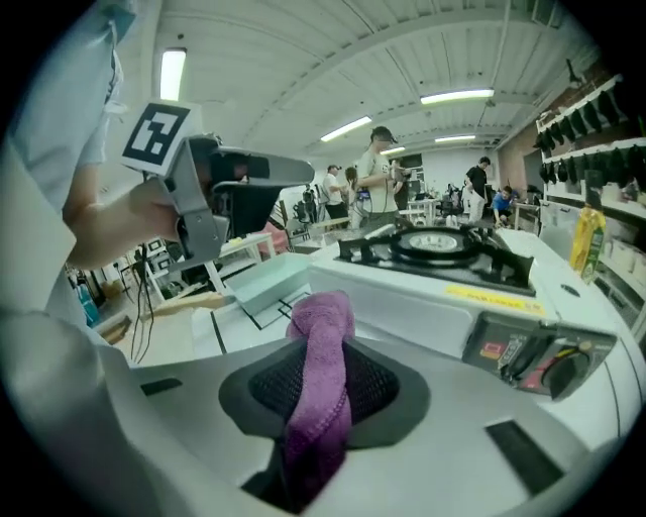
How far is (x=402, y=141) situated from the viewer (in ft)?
13.162

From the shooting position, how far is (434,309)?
106 mm

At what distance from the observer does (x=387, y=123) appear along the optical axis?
306.3 centimetres

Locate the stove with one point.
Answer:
(443, 251)

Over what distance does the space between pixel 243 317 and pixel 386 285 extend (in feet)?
0.859

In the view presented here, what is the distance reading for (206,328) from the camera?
241 mm

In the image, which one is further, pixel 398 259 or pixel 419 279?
pixel 398 259

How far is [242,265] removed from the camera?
301.2 cm

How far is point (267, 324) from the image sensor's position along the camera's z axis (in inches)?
9.25

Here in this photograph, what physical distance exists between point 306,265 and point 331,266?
206 mm

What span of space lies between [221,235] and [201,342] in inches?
9.13

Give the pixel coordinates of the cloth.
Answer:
[320, 333]

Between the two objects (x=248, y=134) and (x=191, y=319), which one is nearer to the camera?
(x=191, y=319)

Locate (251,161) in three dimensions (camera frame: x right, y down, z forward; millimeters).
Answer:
(-67, -89, 114)

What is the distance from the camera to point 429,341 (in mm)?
120

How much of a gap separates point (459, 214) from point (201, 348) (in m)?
5.284

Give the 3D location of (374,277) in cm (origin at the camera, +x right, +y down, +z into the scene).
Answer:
(4.8, 1.7, 14.8)

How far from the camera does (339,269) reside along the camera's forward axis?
0.180m

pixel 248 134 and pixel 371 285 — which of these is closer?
pixel 371 285
